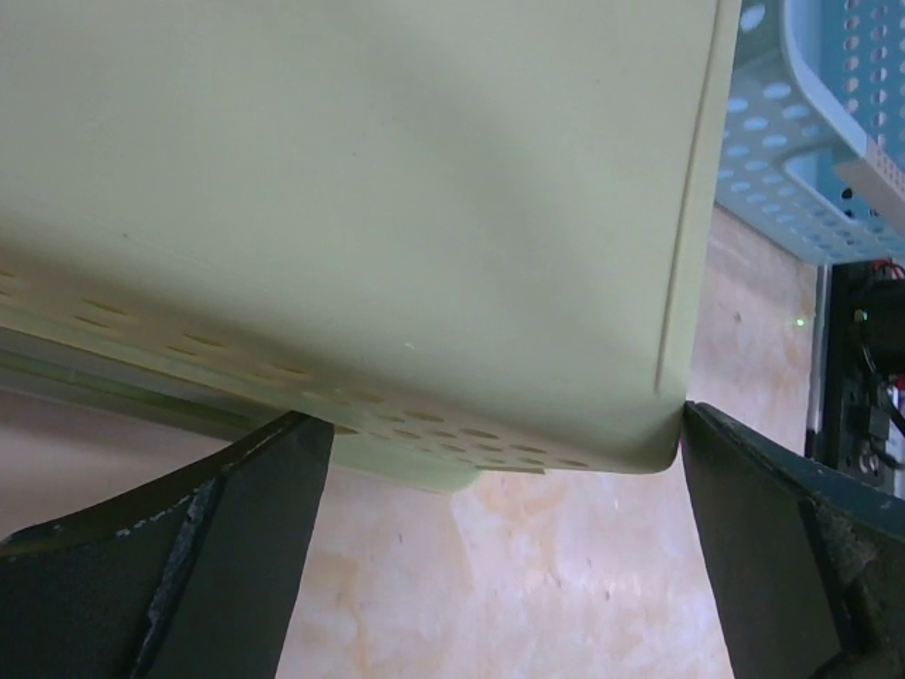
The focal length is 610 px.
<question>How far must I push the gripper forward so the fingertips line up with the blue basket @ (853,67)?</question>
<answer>29.4 centimetres ahead.</answer>
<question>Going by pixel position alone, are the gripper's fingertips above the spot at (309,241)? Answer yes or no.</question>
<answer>No.</answer>
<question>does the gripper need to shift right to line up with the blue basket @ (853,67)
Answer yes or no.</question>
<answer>Yes.</answer>
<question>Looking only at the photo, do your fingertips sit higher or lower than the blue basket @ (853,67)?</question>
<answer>In the photo, the fingertips appear lower than the blue basket @ (853,67).</answer>
